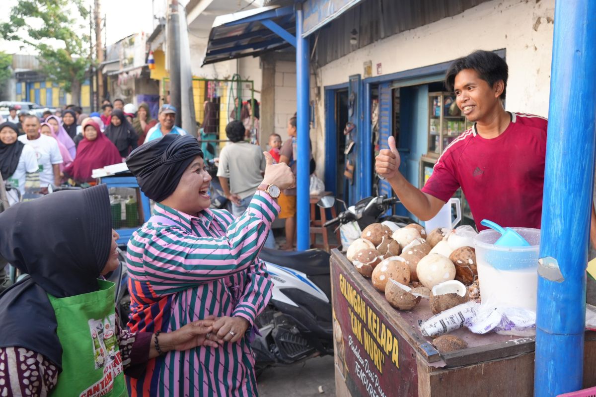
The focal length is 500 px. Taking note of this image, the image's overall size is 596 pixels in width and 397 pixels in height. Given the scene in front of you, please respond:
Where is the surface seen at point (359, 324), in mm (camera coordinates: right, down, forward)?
(295, 602, 2406)

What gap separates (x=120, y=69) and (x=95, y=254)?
2356cm

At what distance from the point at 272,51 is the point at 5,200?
6.72 meters

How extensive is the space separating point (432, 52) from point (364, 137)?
90.4 inches

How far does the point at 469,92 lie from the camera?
237 cm

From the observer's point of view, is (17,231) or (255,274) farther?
(255,274)

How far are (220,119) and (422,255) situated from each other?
32.5 feet

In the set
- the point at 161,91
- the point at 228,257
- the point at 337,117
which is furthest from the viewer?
the point at 161,91

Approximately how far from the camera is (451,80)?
8.26ft

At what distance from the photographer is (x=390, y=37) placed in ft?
19.1

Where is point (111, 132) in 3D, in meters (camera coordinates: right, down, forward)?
(-3.16, -1.13, 8.57)

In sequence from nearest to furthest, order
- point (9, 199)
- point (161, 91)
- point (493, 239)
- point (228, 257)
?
point (228, 257)
point (493, 239)
point (9, 199)
point (161, 91)

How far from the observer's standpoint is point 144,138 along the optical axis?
9.77 m

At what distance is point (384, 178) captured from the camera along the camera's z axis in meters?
2.36

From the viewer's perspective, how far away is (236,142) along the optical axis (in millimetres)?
6562

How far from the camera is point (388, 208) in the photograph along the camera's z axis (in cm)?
407

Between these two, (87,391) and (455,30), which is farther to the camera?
(455,30)

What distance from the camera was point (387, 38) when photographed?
19.4 feet

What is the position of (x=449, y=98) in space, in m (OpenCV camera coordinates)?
(1.67, -1.11, 5.57)

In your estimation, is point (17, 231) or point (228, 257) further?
point (228, 257)

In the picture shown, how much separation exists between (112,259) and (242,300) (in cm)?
58

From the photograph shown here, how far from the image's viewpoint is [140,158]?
179cm

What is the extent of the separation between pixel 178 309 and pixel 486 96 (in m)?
1.66
